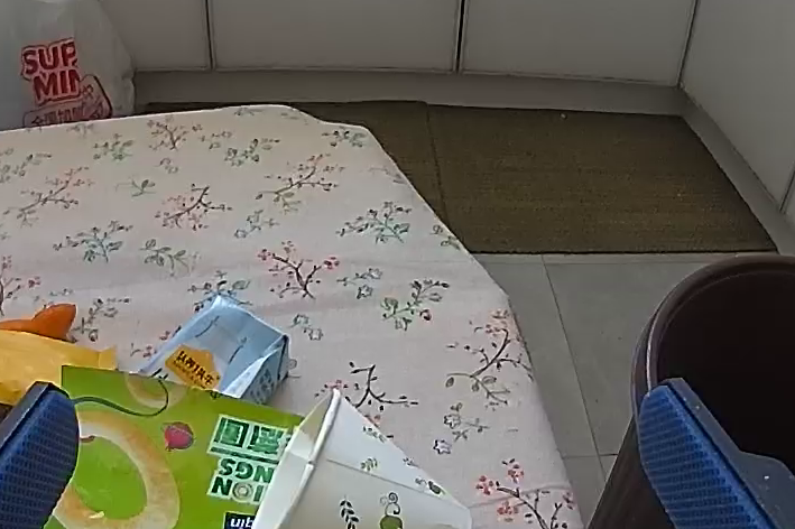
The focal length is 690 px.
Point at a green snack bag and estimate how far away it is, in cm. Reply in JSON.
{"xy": [153, 516], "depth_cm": 25.4}
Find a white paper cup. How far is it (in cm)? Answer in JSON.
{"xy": [352, 521], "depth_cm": 25.2}
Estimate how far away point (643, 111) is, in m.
1.194
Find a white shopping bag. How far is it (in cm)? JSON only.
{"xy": [28, 45], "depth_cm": 87.5}
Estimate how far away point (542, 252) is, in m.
0.885
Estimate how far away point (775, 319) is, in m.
0.428
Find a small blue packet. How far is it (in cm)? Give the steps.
Location: (222, 349)
Edges: (176, 332), (286, 363)
Span in the image = √((286 − 176)² + (363 − 332)²) = 114 px
Real span ≈ 6.1 cm
Distance from the camera = focal length × real span ÷ span in the image = 690 × 6.1 ÷ 114 = 36.9 cm
